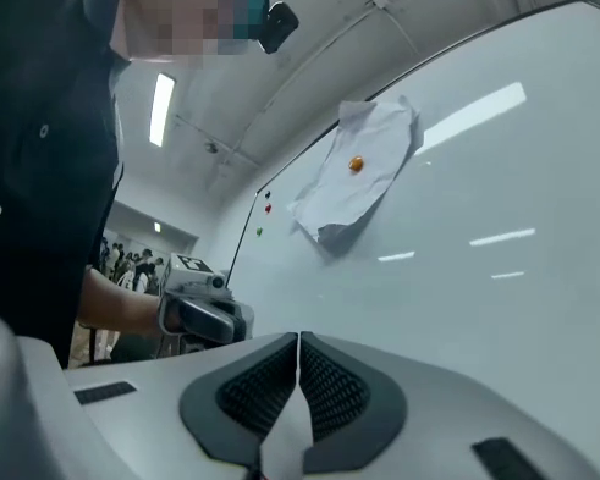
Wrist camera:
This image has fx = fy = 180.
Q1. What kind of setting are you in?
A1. You are indoors, in a room with a large whiteboard and ceiling lights.

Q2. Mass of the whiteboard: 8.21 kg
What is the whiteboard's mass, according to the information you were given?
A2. The whiteboard's mass is given as 8.21 kg.

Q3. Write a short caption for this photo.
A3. Gripper view beside a whiteboard

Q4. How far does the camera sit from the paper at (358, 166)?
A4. 31.5cm

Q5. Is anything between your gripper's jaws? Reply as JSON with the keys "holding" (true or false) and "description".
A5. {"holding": true, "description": "a thin white piece that looks like paper"}

